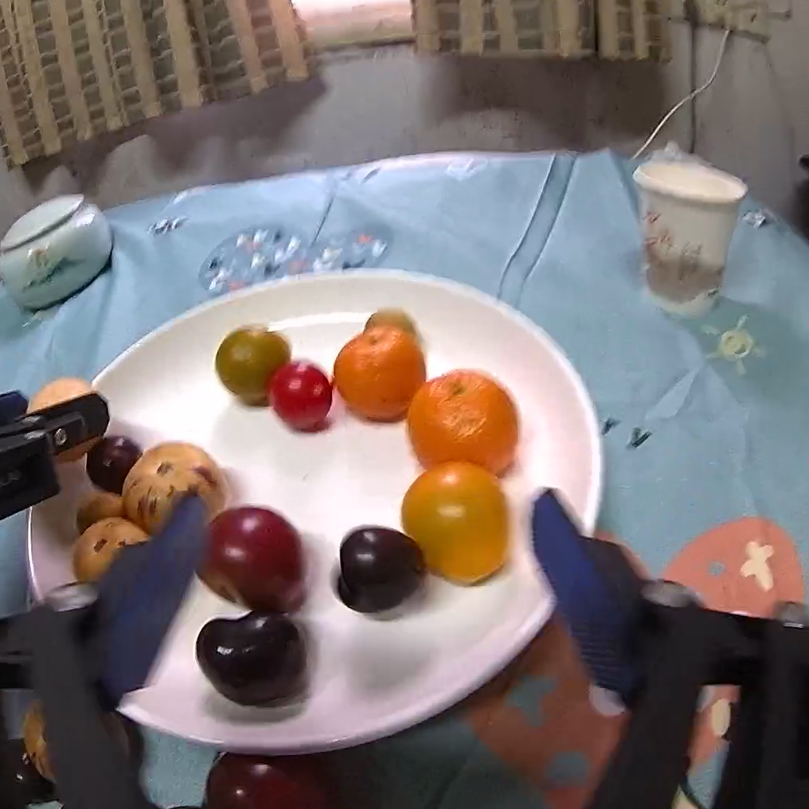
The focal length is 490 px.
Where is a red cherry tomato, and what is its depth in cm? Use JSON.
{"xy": [302, 395], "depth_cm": 22.5}
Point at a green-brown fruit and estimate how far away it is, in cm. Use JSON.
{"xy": [252, 361], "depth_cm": 24.0}
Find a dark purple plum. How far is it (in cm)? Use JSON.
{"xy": [252, 658], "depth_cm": 12.6}
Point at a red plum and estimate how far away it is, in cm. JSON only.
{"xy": [255, 558], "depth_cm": 15.0}
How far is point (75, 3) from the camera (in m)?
0.74
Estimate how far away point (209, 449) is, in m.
0.24
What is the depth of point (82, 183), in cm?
106.8
